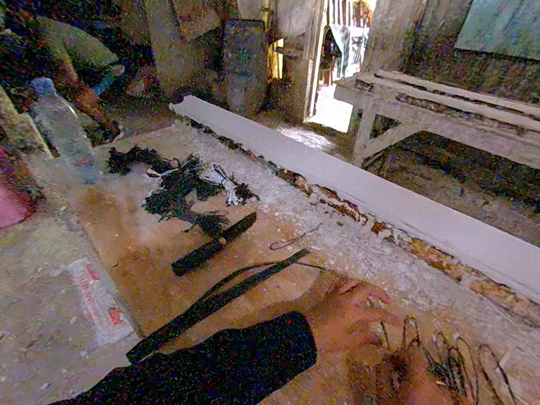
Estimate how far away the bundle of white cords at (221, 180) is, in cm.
61.6
